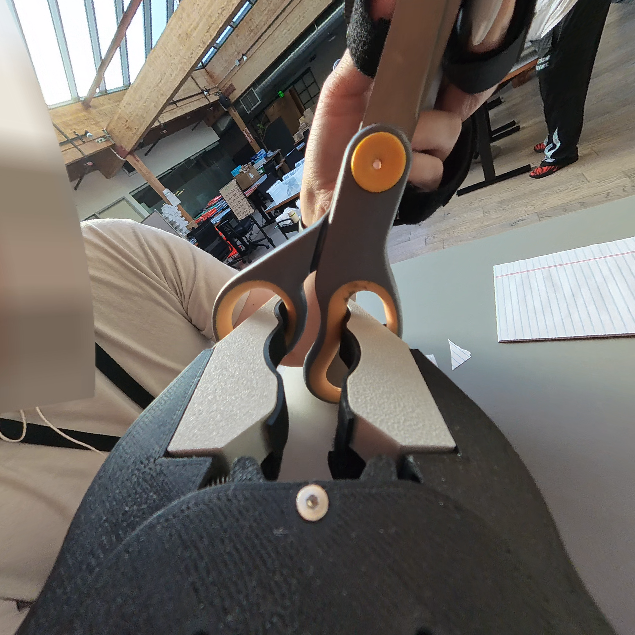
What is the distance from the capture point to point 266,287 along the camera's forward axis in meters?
0.112

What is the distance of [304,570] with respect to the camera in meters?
0.042

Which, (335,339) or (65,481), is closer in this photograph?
(335,339)

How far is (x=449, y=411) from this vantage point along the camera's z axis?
0.235 ft

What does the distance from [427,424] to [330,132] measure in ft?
0.578

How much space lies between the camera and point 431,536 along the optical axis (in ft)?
0.150

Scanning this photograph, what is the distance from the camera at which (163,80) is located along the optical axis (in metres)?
4.878

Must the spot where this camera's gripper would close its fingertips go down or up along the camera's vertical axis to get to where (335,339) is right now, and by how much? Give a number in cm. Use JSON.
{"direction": "down", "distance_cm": 2.3}

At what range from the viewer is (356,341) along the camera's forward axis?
97mm

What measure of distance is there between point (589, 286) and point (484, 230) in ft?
6.767

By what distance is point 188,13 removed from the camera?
4155 millimetres

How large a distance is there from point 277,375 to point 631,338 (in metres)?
0.314

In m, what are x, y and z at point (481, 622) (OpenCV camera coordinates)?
(0.023, 0.043, 0.038)

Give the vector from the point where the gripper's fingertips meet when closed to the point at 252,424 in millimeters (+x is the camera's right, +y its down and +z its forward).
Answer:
(-15, 41, -85)

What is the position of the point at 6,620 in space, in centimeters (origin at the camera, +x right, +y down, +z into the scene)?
(-23.8, 23.2, 20.4)

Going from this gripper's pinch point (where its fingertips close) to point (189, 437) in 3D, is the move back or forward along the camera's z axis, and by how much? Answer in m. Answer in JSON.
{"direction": "back", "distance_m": 0.087}

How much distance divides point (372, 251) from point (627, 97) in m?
3.722

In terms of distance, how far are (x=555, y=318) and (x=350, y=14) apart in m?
0.303

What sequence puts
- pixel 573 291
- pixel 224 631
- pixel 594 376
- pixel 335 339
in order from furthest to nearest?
1. pixel 573 291
2. pixel 594 376
3. pixel 335 339
4. pixel 224 631

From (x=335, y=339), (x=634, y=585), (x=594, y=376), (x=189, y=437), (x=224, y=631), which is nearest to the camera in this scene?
(x=224, y=631)

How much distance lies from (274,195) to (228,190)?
65.0 cm

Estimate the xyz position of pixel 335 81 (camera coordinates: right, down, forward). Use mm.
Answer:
(11, -139, 157)

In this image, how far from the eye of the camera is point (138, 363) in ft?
1.012

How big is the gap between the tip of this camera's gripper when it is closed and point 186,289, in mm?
243

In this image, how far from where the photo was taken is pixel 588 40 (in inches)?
57.75

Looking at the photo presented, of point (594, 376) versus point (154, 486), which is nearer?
point (154, 486)
